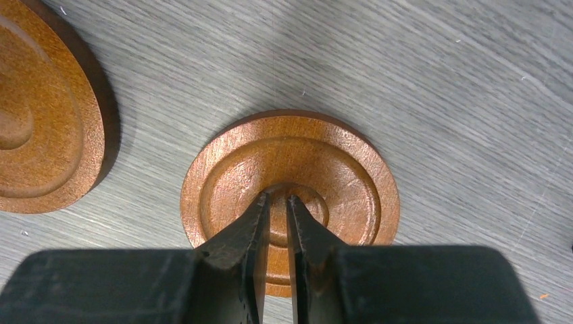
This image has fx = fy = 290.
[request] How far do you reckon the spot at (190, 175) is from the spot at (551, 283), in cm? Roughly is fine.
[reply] approximately 22 cm
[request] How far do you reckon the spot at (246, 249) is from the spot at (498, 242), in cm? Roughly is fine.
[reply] approximately 16 cm
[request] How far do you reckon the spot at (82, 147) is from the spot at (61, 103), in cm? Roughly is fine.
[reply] approximately 2 cm
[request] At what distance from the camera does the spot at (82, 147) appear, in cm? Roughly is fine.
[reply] approximately 13 cm
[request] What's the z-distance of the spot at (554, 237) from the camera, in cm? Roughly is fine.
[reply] approximately 16 cm
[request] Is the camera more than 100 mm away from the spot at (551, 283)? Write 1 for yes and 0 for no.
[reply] 1
